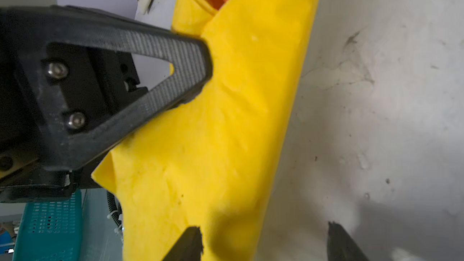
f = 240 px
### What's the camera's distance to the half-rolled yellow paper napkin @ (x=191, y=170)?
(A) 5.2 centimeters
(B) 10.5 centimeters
(B)

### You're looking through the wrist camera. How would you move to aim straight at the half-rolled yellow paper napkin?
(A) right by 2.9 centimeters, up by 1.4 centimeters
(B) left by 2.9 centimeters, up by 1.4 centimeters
(B)

